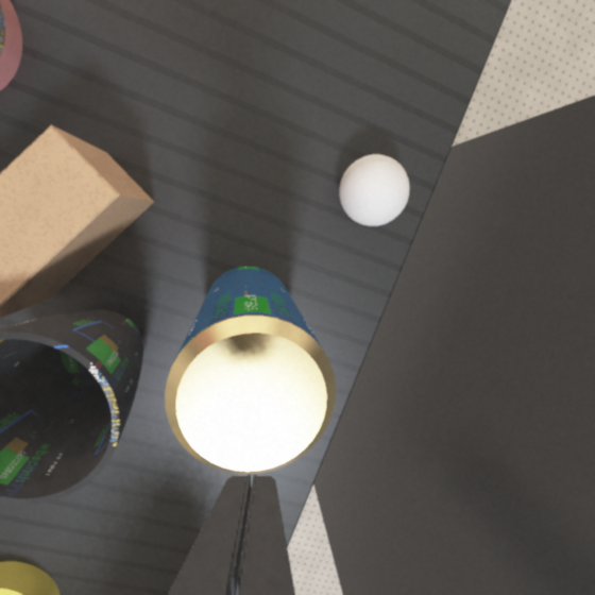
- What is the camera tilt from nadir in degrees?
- about 14°
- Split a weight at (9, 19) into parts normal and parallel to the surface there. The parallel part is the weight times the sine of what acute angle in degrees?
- about 89°
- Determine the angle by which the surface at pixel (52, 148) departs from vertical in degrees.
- about 90°
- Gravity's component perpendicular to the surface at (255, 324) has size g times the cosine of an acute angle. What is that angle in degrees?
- about 45°
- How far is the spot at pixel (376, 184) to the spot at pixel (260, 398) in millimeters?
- about 136 millimeters
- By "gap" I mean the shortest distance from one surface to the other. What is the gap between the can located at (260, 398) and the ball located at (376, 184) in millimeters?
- about 56 millimeters
